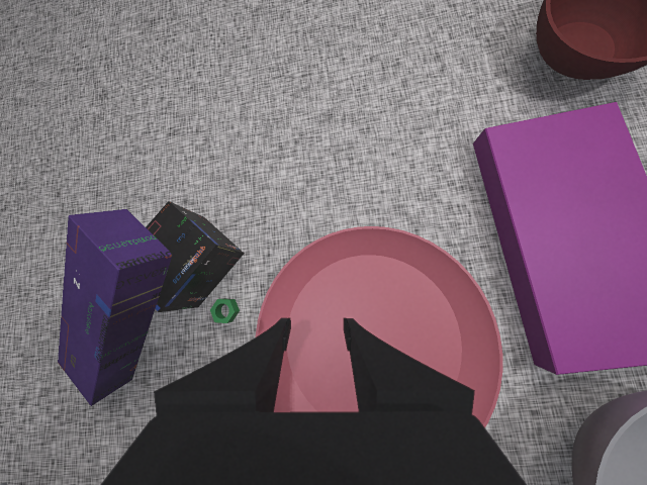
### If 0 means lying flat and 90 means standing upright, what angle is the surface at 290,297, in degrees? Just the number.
33

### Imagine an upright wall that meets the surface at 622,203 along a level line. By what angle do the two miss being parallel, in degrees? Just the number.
90

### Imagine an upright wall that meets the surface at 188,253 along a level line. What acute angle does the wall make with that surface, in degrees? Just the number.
90

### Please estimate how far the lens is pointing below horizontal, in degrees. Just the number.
78

